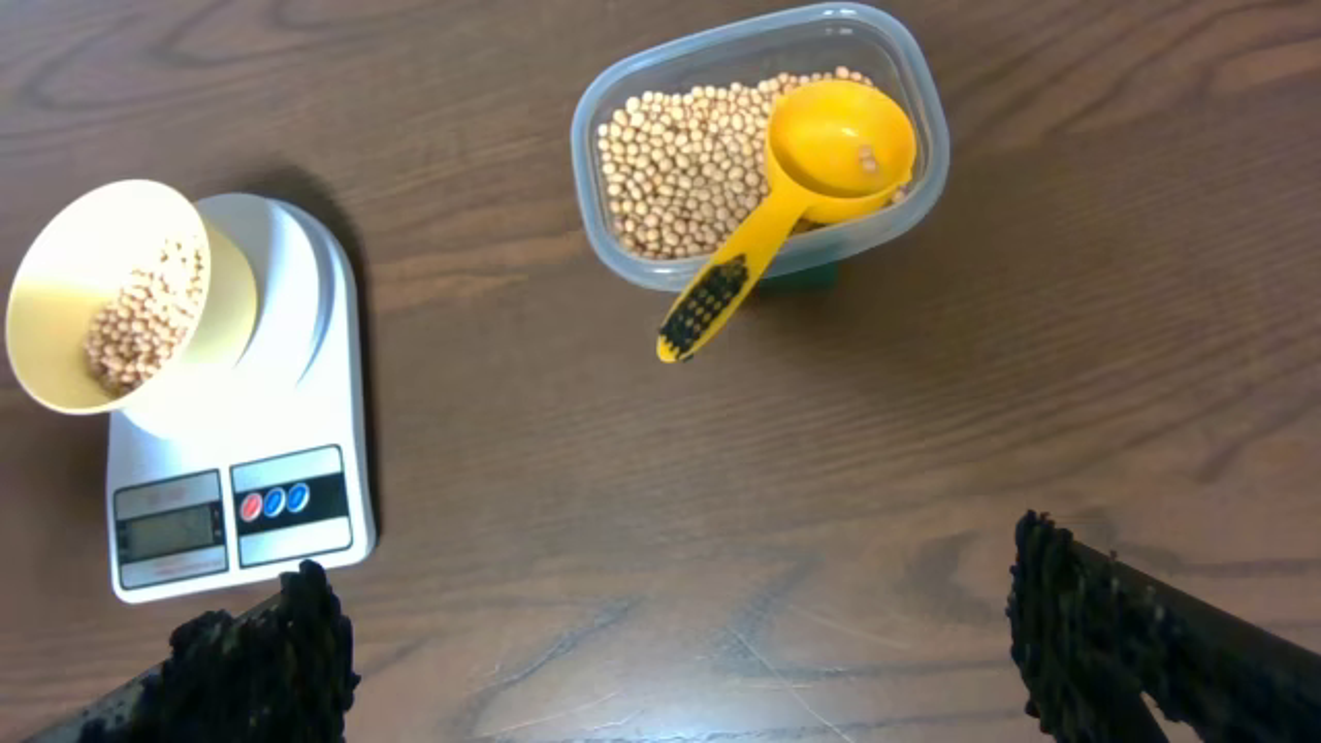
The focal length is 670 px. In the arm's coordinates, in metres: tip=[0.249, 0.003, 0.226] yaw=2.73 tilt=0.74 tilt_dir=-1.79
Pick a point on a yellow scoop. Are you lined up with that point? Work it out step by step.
Yellow scoop: pixel (841, 141)
Spot straight below the gripper: (741, 582)
Error right in the picture ≈ 0.055 m
Error up in the picture ≈ 0.192 m
Picture right, in the arm's axes = (cos(yaw), sin(yaw)) = (cos(2.73), sin(2.73)) = (-0.916, 0.400)
Picture up, in the arm's axes = (-sin(yaw), cos(yaw)) = (-0.400, -0.916)
Move = error right × picture right + error up × picture up = 0.055 × (-0.916, 0.400) + 0.192 × (-0.400, -0.916) = (-0.127, -0.154) m
Target = tip + move = (0.249, 0.003) + (-0.127, -0.154) = (0.122, -0.151) m
Length of the move = √((-0.127)² + (-0.154)²) = 0.200 m
Lined up (within 0.02 m)? 0.200 ≥ 0.02, so no
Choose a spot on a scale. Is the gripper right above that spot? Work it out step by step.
Scale: pixel (236, 463)
Spot straight below the gripper: (741, 582)
Error right in the picture ≈ -0.267 m
Error up in the picture ≈ 0.059 m
Picture right, in the arm's axes = (cos(yaw), sin(yaw)) = (cos(2.73), sin(2.73)) = (-0.916, 0.400)
Picture up, in the arm's axes = (-sin(yaw), cos(yaw)) = (-0.400, -0.916)
Move = error right × picture right + error up × picture up = -0.267 × (-0.916, 0.400) + 0.059 × (-0.400, -0.916) = (0.221, -0.161) m
Target = tip + move = (0.249, 0.003) + (0.221, -0.161) = (0.470, -0.158) m
Length of the move = √(0.221² + (-0.161)²) = 0.273 m
Lined up (within 0.02 m)? 0.273 ≥ 0.02, so no
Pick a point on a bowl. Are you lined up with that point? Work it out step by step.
Bowl: pixel (104, 236)
Spot straight below the gripper: (741, 582)
Error right in the picture ≈ -0.324 m
Error up in the picture ≈ 0.173 m
Picture right, in the arm's axes = (cos(yaw), sin(yaw)) = (cos(2.73), sin(2.73)) = (-0.916, 0.400)
Picture up, in the arm's axes = (-sin(yaw), cos(yaw)) = (-0.400, -0.916)
Move = error right × picture right + error up × picture up = -0.324 × (-0.916, 0.400) + 0.173 × (-0.400, -0.916) = (0.228, -0.288) m
Target = tip + move = (0.249, 0.003) + (0.228, -0.288) = (0.477, -0.285) m
Length of the move = √(0.228² + (-0.288)²) = 0.367 m
Lined up (within 0.02 m)? 0.367 ≥ 0.02, so no
